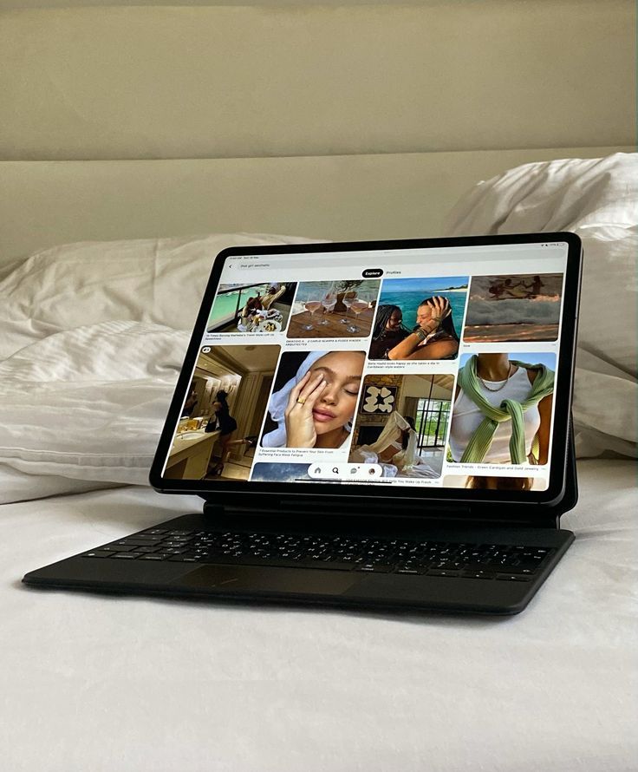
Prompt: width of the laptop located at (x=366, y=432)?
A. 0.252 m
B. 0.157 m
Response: A.

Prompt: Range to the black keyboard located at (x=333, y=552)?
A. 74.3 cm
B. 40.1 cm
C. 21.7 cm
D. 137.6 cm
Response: A.

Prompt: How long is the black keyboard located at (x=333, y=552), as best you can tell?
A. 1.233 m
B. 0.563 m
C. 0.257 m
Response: C.

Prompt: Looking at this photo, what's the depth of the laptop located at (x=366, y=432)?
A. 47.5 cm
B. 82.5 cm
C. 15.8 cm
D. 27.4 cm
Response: B.

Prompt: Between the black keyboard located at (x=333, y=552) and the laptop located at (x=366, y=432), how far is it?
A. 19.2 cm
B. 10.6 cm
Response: B.

